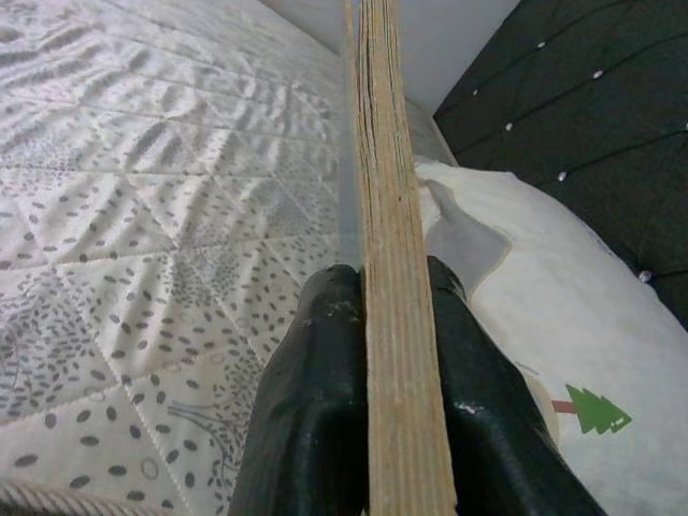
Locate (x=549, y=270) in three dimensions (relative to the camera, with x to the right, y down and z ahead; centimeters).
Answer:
(21.8, 1.3, 47.0)

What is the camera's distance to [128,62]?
576 millimetres

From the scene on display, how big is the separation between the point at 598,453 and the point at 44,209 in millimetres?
457

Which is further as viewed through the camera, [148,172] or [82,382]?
[148,172]

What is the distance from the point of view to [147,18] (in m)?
0.713

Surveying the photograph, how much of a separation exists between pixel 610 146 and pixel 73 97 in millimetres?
829

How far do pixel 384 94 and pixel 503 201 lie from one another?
538 mm

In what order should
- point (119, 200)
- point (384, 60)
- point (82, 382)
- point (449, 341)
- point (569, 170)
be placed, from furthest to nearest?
1. point (569, 170)
2. point (119, 200)
3. point (82, 382)
4. point (384, 60)
5. point (449, 341)

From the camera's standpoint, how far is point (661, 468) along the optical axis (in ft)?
1.077

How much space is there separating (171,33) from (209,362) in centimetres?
63.0

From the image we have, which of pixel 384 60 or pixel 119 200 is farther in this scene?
pixel 119 200

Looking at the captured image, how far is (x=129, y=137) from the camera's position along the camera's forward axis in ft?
1.520

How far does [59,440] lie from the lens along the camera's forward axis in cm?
24.0

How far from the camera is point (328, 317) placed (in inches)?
2.70

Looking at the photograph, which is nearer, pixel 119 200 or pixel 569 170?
pixel 119 200

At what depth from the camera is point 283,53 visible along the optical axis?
3.345ft

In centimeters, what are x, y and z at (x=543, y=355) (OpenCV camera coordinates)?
(17.5, 8.6, 39.0)

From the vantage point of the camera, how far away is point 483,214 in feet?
1.847

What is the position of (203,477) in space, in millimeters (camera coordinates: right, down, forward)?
(-87, 134, 268)

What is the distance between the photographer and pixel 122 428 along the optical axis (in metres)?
0.261

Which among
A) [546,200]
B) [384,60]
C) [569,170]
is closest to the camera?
[384,60]

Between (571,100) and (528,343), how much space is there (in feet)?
2.396

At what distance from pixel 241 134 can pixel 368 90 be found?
556 millimetres
